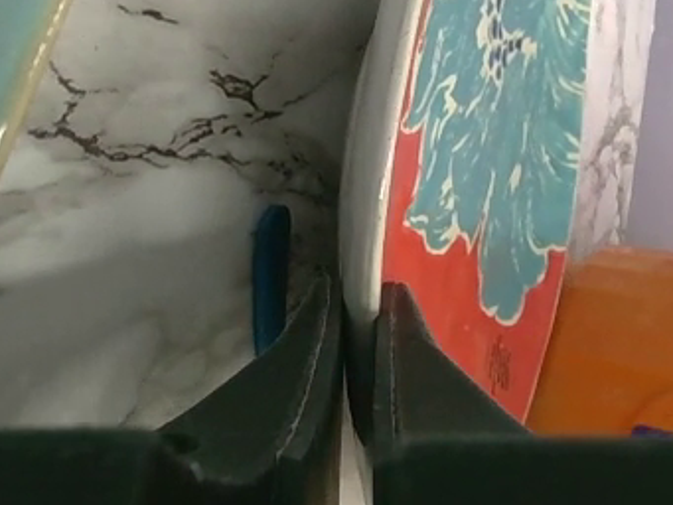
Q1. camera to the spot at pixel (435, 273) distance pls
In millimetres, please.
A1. It's 216 millimetres away.

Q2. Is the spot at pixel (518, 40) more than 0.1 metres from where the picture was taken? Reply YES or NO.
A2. YES.

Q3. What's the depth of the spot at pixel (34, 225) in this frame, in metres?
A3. About 0.13 metres.

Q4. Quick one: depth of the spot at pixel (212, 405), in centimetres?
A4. About 9 centimetres.

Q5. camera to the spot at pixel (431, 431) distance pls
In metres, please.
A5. I'd say 0.08 metres.

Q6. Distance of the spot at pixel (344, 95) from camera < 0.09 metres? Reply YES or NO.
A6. NO.

